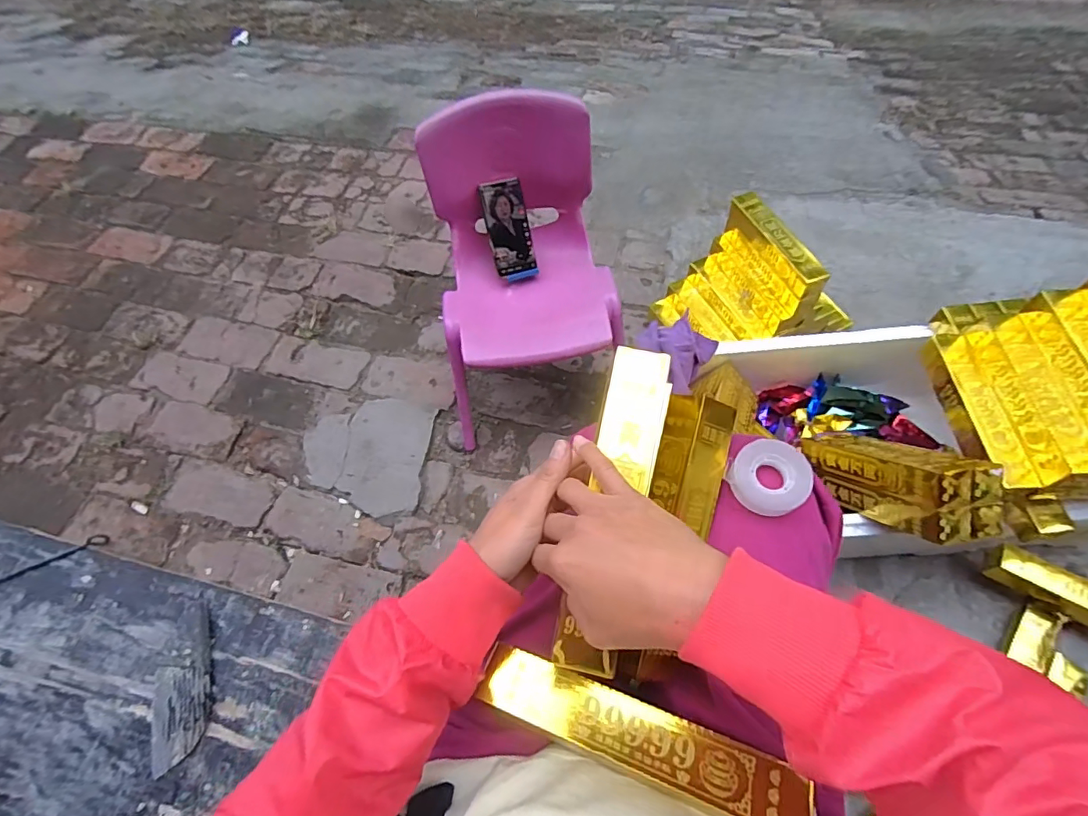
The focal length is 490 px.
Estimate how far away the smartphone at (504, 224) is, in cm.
86.6
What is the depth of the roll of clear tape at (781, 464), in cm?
41.1
